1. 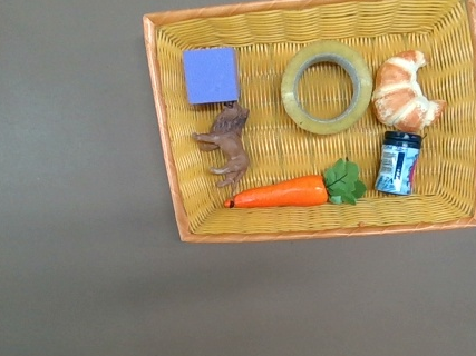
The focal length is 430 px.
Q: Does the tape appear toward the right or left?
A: right
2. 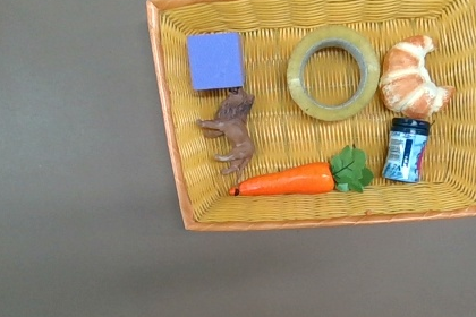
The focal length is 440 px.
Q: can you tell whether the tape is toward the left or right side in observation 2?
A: right
